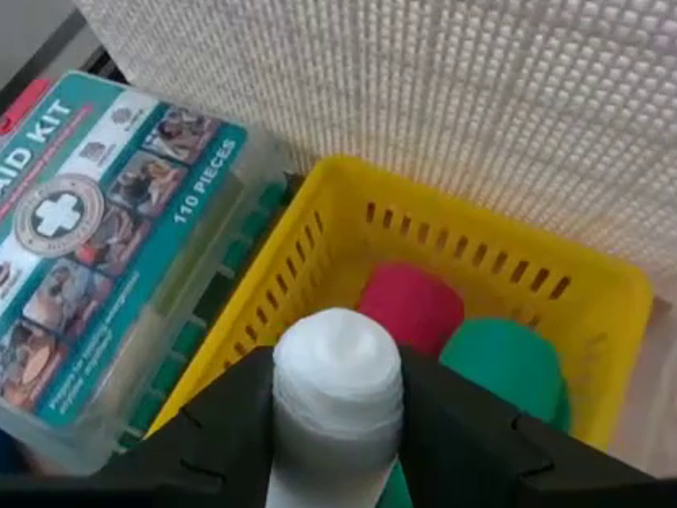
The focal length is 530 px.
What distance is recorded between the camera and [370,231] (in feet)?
0.690

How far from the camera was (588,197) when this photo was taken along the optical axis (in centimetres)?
17.3

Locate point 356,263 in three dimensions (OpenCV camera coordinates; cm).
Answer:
(0.7, 0.4, 22.3)

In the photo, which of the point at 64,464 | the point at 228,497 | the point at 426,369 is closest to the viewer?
the point at 228,497

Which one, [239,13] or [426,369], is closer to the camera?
[426,369]

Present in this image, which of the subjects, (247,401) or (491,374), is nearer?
(247,401)

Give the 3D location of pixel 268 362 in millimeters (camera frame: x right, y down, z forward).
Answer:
(-13, 20, 94)

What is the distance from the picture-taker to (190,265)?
191 mm

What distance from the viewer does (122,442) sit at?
0.168 m

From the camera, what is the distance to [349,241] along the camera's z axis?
21.7cm

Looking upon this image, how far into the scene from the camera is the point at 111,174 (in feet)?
0.661

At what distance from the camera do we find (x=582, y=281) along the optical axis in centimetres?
17.5

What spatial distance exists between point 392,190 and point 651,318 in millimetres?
121

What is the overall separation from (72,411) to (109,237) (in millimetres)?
63

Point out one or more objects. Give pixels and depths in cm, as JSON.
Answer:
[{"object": "white roll", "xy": [330, 380], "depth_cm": 8.4}, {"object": "red roll", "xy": [414, 301], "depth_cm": 18.6}, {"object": "green roll", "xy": [502, 357], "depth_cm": 15.4}, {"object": "yellow basket", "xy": [502, 260], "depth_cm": 19.5}]

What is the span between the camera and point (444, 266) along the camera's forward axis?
0.206m

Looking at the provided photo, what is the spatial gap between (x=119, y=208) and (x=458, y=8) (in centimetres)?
13.5

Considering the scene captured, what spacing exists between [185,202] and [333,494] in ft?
0.442
